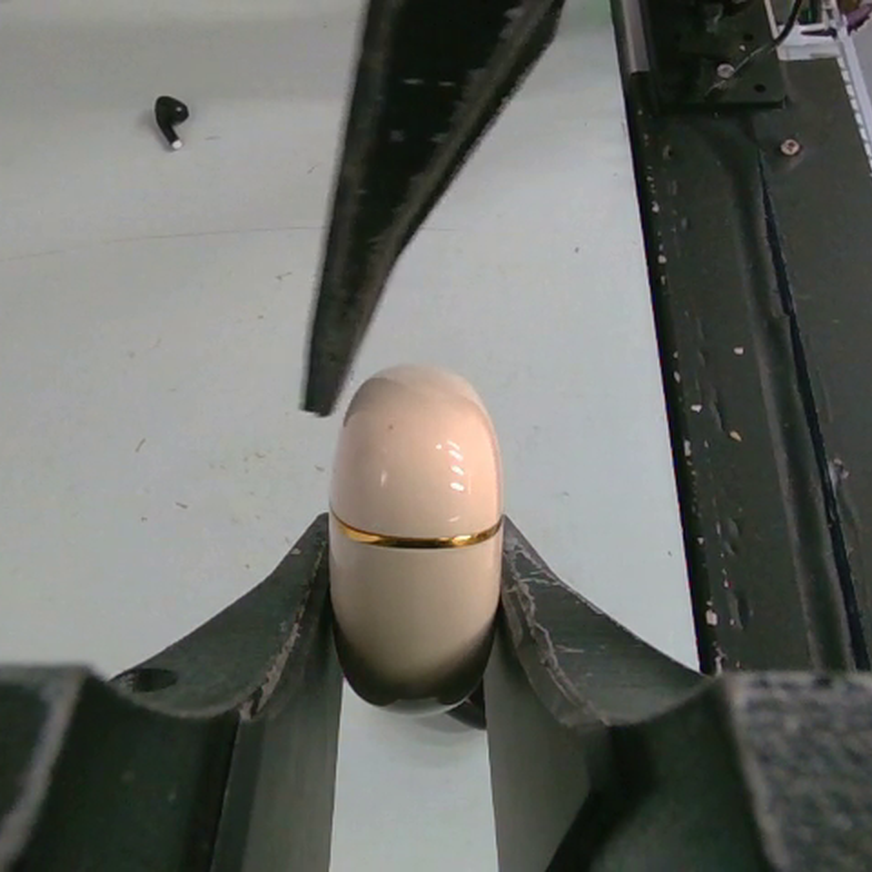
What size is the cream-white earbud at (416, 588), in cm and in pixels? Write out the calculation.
Actual span ≈ 4.4 cm
Edge pixels: (416, 367), (416, 711)
Span in pixels = 711 - 367 = 344 px
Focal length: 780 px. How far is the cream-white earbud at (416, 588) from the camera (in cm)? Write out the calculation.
Depth = focal length * actual span / span in pixels = 780 * 4.4 / 344 = 10.0 cm
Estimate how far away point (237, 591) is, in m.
0.330
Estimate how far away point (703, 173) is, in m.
0.412
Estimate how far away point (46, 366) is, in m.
0.377
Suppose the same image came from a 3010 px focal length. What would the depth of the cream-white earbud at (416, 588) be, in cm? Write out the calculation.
Depth = focal length * actual span / span in pixels = 3010 * 4.4 / 344 = 38.5 cm
